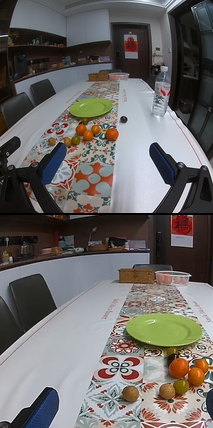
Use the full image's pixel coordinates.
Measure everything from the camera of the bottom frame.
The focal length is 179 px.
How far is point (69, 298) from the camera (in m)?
1.877
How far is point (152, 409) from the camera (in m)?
0.270
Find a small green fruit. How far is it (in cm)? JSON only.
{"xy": [181, 386], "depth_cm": 28.9}
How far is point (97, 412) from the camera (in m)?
0.264
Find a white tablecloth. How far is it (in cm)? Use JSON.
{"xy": [65, 338], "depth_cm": 49.6}
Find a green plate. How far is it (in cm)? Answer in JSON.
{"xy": [163, 329], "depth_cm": 52.3}
